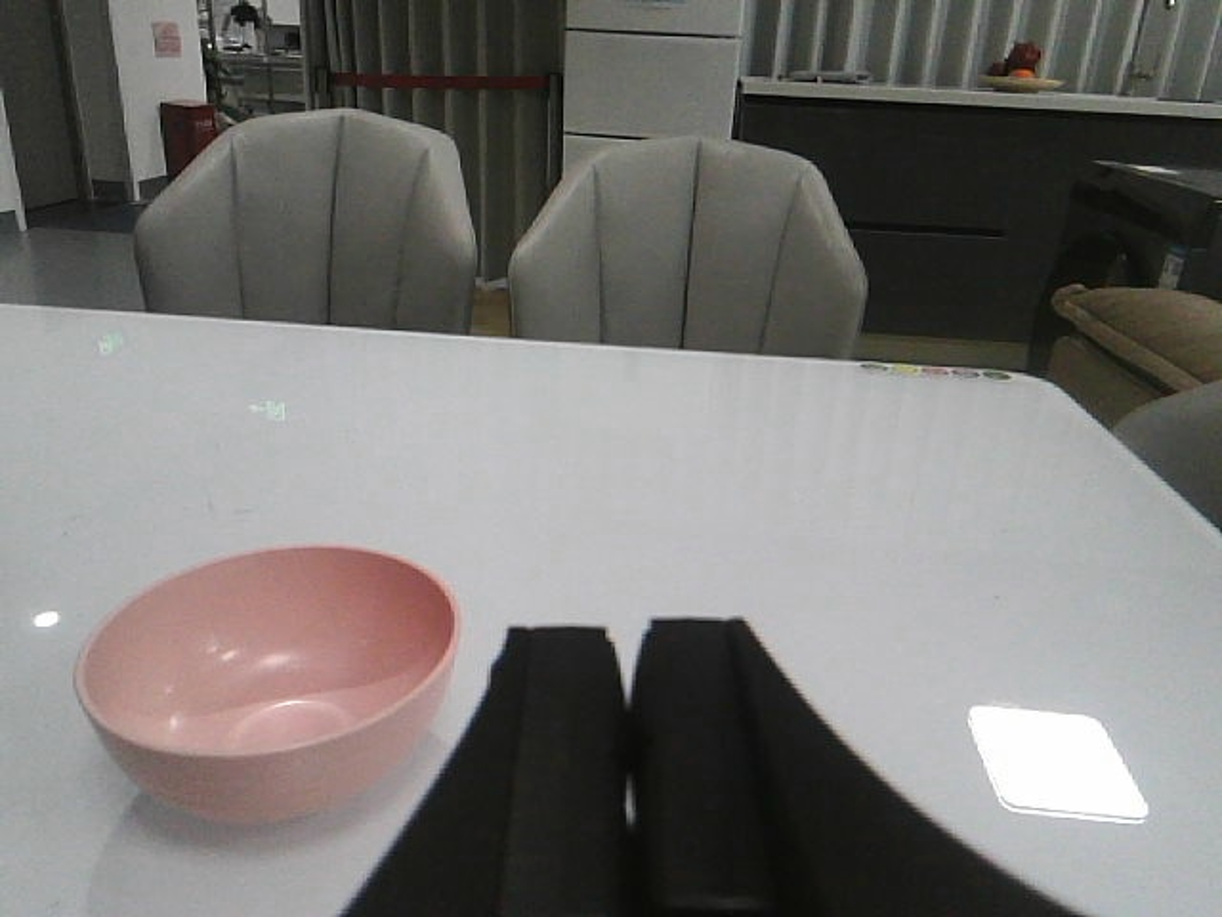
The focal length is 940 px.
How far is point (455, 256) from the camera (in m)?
1.288
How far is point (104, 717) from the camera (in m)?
0.306
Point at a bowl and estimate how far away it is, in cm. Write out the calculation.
Pixel: (264, 682)
Edges: (97, 732), (456, 634)
Size in pixels = sqrt((456 - 97)**2 + (732 - 634)**2) = 372 px
Actual size ~ 13.7 cm
Depth = focal length * actual size / size in pixels = 940 * 13.7 / 372 = 34.6 cm
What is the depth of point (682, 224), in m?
1.348
